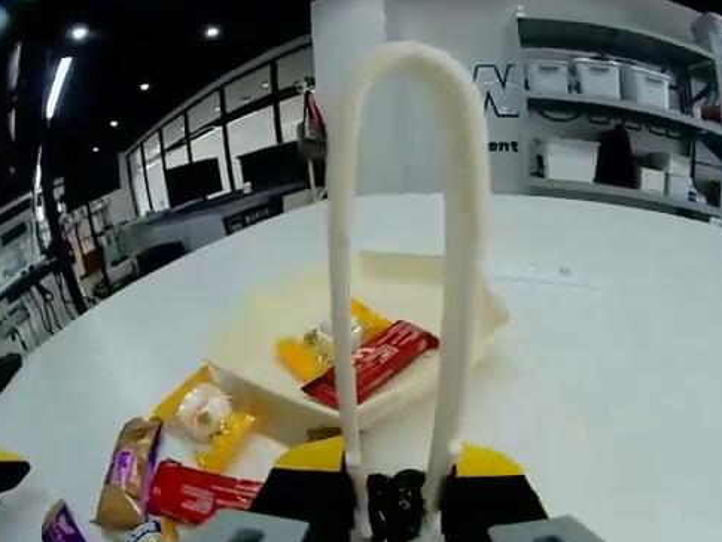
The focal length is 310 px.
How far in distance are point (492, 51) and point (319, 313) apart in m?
2.596

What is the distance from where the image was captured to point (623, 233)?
0.416 meters

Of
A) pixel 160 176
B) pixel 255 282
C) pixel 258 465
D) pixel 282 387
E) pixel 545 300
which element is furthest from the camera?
pixel 160 176

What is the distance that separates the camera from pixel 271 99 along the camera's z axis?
3.278m

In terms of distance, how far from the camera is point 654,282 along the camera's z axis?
0.241 metres

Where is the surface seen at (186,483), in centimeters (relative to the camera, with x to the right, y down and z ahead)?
(-8.7, 9.7, 10.8)

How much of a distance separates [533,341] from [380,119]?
95.29 inches

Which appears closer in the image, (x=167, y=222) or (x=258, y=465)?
(x=258, y=465)

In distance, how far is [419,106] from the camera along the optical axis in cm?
228.9

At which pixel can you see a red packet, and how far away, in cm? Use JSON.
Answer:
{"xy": [375, 359], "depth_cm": 17.8}

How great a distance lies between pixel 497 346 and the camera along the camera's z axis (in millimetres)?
202

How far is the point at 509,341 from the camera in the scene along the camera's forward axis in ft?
0.668

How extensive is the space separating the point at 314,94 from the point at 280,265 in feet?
8.044

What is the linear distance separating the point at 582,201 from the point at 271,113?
140.91 inches

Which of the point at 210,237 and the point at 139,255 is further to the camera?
the point at 139,255

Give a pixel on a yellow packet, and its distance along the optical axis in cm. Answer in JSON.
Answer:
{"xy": [203, 413], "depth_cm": 15.2}

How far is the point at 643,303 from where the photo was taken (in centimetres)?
21.0

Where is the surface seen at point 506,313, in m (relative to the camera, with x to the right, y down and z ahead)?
(0.089, 0.025, 0.177)

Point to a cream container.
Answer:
(483,308)

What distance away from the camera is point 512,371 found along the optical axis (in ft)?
0.574
